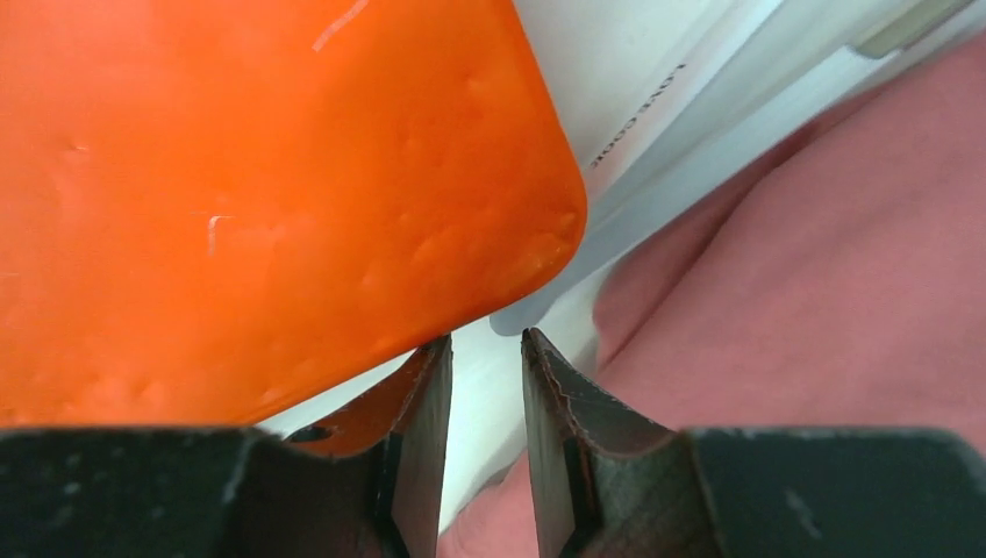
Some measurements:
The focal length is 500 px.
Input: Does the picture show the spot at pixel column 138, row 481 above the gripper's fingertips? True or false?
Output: False.
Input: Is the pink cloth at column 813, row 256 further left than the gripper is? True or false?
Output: false
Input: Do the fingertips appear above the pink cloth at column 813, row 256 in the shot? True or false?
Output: False.
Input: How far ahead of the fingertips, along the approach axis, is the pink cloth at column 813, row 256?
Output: Approx. 2.5 cm.
